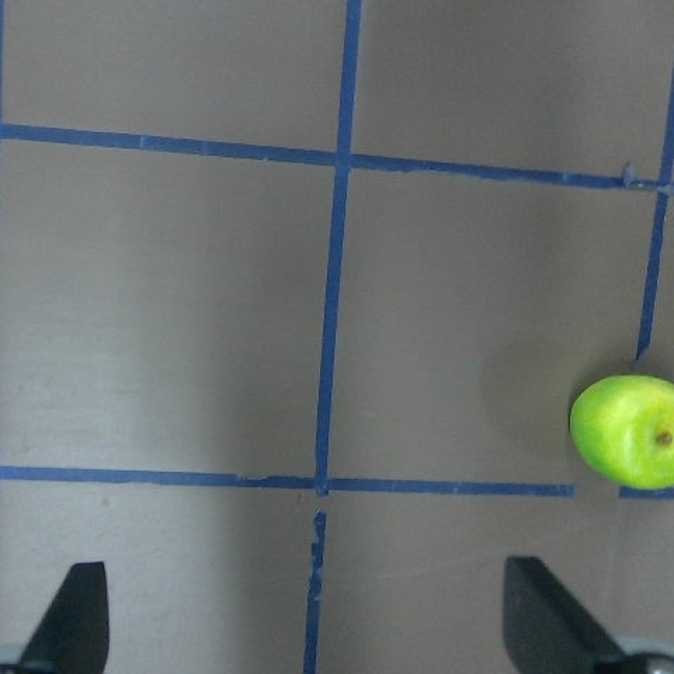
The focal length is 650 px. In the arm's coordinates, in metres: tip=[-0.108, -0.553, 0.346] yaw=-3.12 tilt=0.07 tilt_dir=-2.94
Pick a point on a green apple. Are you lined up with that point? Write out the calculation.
Green apple: at (632, 424)
Going straight down, the gripper lands at: (240, 373)
Gap right in the picture ≈ 0.269 m
Gap up in the picture ≈ -0.037 m
Picture right, in the arm's axes = (cos(yaw), sin(yaw)) = (cos(-3.12), sin(-3.12)) = (-1.000, -0.022)
Picture up, in the arm's axes = (-sin(yaw), cos(yaw)) = (0.022, -1.000)
Move = gap right · picture right + gap up · picture up = 0.269 · (-1.000, -0.022) + (-0.037) · (0.022, -1.000) = (-0.270, 0.031) m
Target = tip + move = (-0.108, -0.553) + (-0.270, 0.031) = (-0.378, -0.522) m
Length of the move = √((-0.270)² + 0.031²) = 0.272 m
Lined up (within 0.02 m)? 0.272 ≥ 0.02, so no
